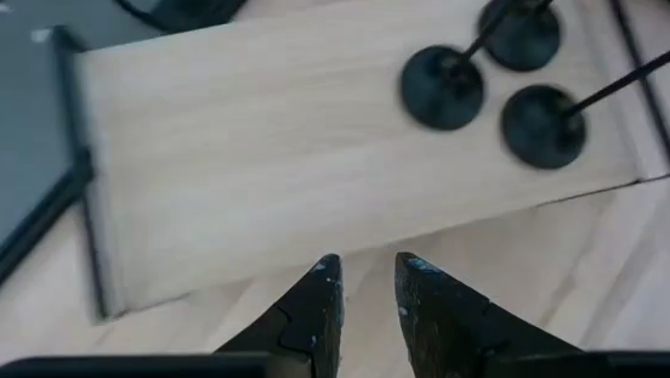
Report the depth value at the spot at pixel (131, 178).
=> The camera sees the spot at pixel (131, 178) at a depth of 11.2 in.
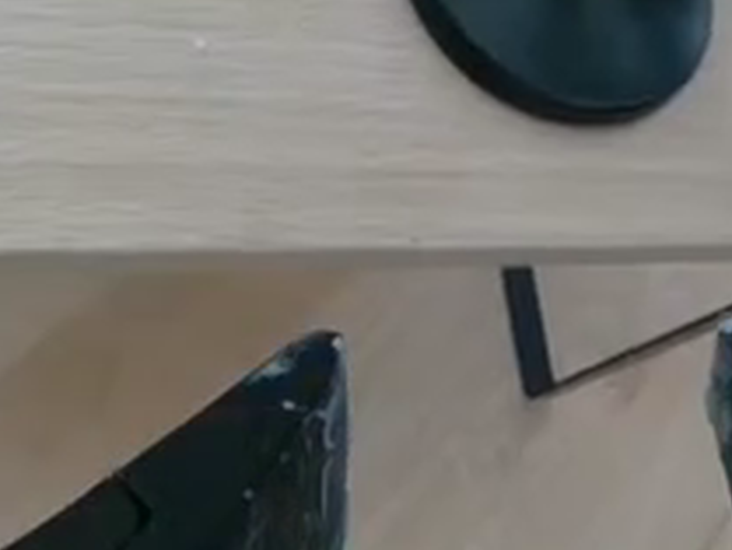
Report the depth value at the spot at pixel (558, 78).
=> The camera sees the spot at pixel (558, 78) at a depth of 8.2 in.
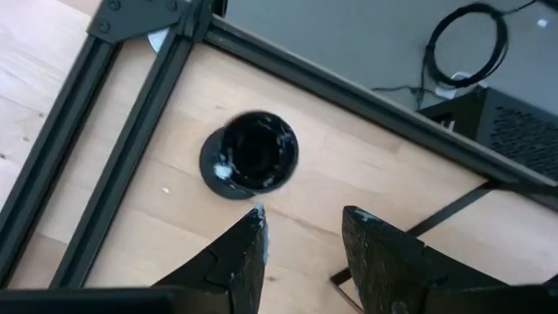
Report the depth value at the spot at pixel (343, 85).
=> The camera sees the spot at pixel (343, 85) at a depth of 11.5 in.
